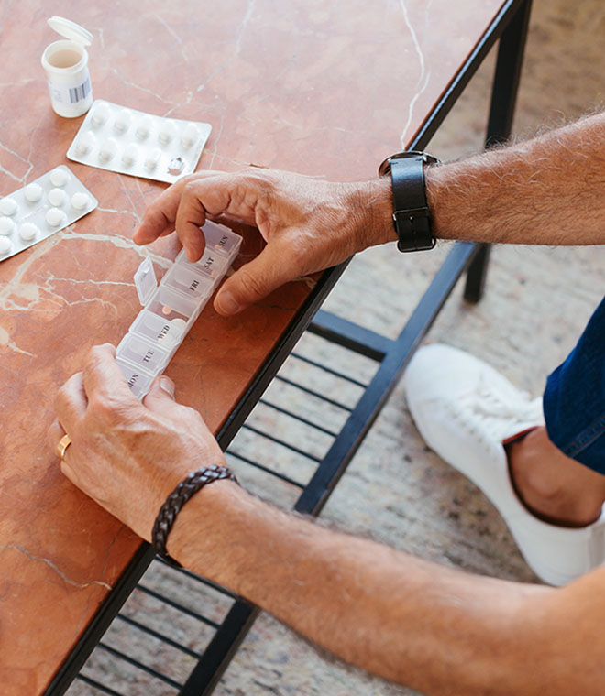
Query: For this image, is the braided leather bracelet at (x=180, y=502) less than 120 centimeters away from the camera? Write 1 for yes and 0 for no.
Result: 1
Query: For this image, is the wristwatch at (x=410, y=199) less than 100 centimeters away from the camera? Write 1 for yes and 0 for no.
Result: 1
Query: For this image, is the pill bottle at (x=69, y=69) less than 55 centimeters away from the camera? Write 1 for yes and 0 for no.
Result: 0
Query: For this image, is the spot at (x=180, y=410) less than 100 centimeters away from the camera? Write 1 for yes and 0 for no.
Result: 1
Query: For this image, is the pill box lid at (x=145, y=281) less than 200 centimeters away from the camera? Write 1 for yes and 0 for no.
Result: 1
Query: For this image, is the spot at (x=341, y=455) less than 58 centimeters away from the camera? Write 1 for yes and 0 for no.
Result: 0
